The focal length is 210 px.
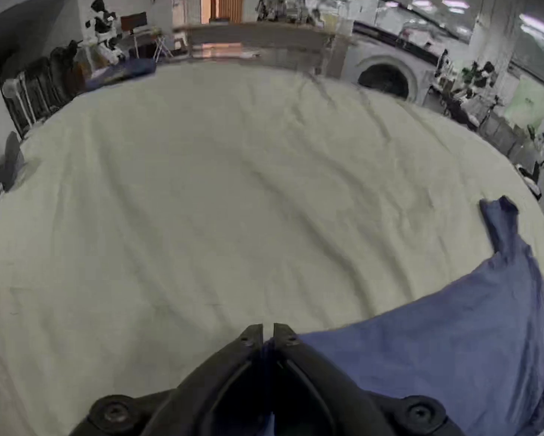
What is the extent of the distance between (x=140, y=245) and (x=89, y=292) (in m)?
0.070

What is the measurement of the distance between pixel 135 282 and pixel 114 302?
27 millimetres

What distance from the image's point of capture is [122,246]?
0.170m

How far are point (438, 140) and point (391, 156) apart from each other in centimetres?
27.8

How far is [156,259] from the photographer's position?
0.168 metres

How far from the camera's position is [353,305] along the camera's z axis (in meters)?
0.165

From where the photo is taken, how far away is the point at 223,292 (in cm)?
16.1

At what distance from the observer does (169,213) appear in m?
0.198

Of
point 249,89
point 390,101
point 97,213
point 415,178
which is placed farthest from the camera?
point 390,101

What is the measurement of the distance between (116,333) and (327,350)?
6.60 inches

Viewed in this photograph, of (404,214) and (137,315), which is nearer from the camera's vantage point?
(137,315)

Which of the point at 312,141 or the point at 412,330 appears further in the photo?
the point at 312,141

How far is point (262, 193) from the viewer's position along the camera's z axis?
22.8 cm

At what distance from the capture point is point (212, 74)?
1.707 ft

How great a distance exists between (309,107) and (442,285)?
38.9 centimetres

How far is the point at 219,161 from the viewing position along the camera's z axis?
25.3cm

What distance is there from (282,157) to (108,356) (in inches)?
11.34

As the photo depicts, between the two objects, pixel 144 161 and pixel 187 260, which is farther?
pixel 144 161

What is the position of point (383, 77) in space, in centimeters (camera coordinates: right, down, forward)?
(68.1, -86.7, 100.4)

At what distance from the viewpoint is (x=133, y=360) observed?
116mm

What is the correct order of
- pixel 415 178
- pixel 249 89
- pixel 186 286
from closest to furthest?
pixel 186 286
pixel 415 178
pixel 249 89

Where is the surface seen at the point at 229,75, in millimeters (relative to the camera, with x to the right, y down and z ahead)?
(-118, -414, 519)

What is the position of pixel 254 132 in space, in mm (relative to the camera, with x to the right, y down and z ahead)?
(-26, -128, 303)
